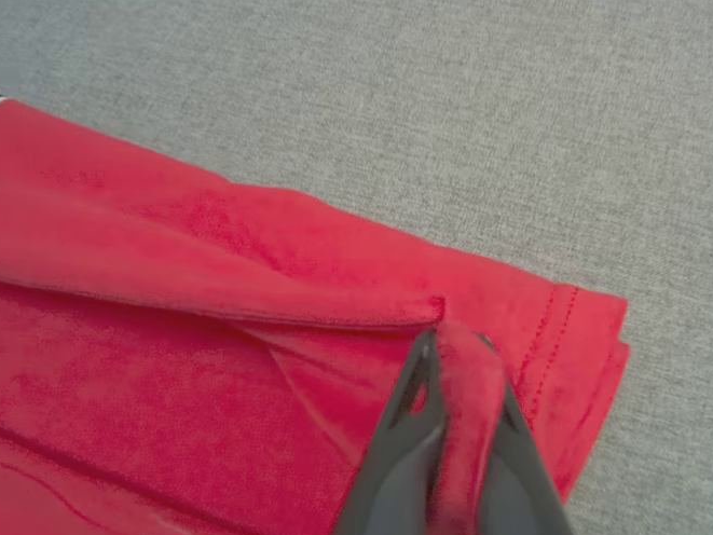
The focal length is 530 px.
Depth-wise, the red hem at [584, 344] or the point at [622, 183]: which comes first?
The red hem at [584, 344] is closer to the camera.

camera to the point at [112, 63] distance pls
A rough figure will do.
23 cm, roughly.

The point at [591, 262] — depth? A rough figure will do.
It's roughly 16 cm from the lens.

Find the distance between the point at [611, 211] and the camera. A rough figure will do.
Approximately 16 cm.

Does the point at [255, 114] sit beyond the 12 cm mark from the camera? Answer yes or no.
yes

